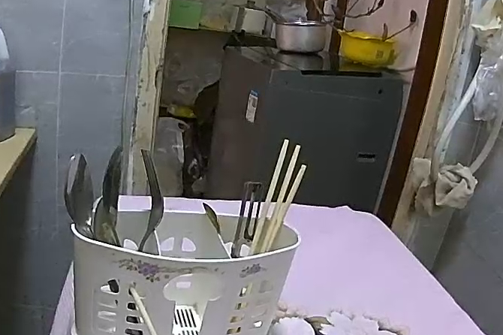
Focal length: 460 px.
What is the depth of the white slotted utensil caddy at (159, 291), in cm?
38.4
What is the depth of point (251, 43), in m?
2.025
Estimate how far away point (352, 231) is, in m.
0.697
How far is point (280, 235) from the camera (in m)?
0.412
